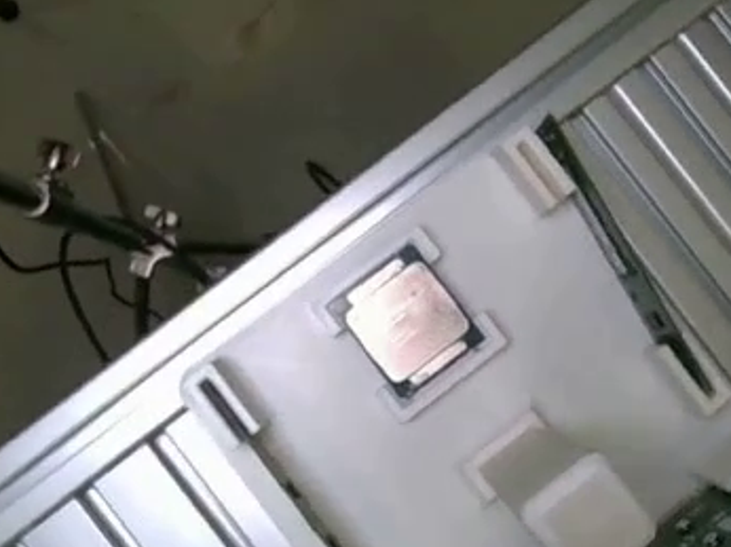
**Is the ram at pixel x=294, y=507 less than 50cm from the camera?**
yes

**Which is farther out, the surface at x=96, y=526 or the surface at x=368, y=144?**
the surface at x=368, y=144

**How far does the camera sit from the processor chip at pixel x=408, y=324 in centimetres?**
~35.1cm

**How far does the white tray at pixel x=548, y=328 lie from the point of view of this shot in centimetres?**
~36.3cm

